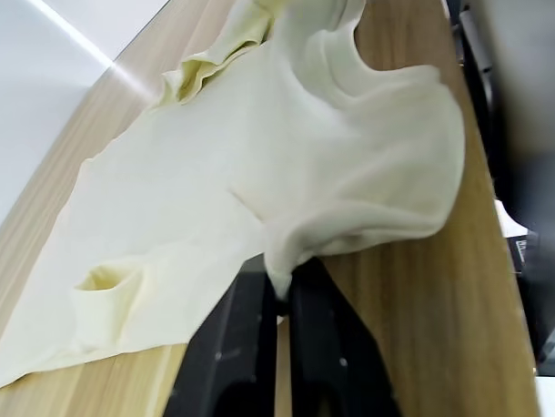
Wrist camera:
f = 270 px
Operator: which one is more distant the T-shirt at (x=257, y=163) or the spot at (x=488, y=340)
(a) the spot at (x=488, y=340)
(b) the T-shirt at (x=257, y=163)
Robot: b
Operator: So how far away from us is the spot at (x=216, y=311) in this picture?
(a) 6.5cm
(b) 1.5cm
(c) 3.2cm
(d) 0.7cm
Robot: a
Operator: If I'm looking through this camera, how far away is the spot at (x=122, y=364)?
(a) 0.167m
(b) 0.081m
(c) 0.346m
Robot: a
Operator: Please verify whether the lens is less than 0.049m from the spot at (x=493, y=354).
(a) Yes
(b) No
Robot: b
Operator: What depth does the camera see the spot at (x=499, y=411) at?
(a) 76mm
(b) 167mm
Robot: a
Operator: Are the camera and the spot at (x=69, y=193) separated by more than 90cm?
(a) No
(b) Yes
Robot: a
